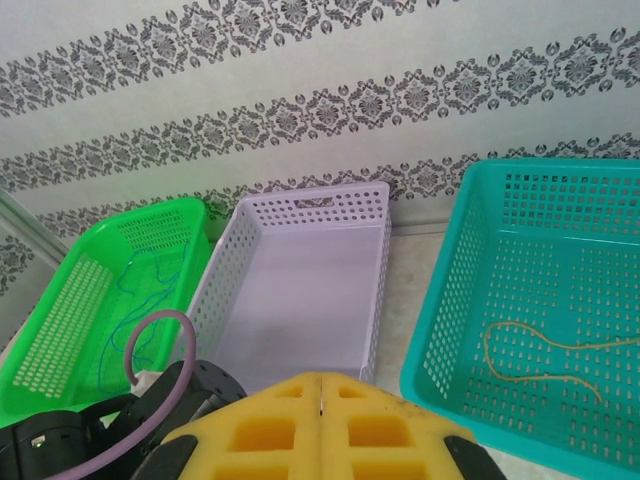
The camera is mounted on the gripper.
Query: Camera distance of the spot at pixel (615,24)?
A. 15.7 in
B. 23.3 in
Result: A.
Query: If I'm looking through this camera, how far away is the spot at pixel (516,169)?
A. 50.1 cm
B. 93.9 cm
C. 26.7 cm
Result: A.
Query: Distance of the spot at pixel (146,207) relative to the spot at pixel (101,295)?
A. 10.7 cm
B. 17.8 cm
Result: B.
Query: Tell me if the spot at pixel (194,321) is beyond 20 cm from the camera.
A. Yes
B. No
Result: A.
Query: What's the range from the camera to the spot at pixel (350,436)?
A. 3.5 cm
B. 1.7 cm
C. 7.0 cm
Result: C.
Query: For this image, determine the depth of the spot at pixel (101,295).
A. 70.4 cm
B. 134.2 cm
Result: A.
